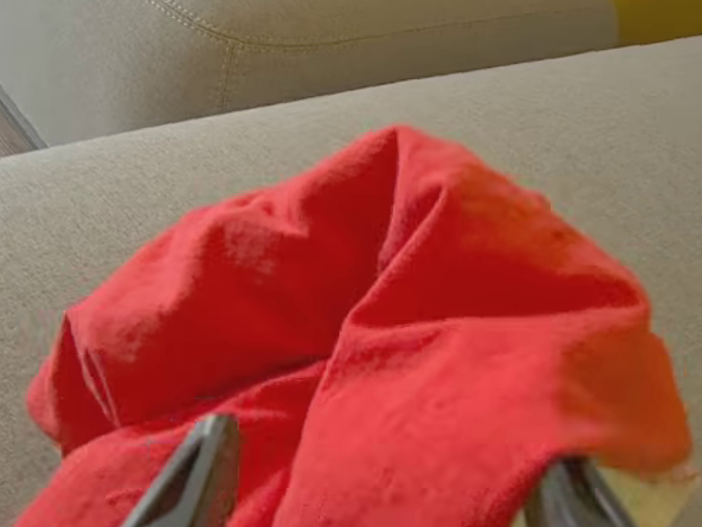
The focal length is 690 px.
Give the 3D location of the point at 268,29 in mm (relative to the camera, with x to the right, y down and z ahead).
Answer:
(-54, -156, 480)

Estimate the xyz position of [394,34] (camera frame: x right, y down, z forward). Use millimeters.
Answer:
(31, -161, 499)

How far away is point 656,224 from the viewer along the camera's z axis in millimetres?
331

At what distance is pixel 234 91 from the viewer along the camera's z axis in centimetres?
49.0

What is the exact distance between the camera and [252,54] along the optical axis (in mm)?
478

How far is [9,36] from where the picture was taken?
73.5 centimetres

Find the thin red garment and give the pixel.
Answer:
(373, 294)

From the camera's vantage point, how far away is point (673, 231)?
0.330 meters

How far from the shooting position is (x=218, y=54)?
48.8cm

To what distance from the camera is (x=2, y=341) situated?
23.2cm

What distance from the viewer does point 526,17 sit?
0.560 meters
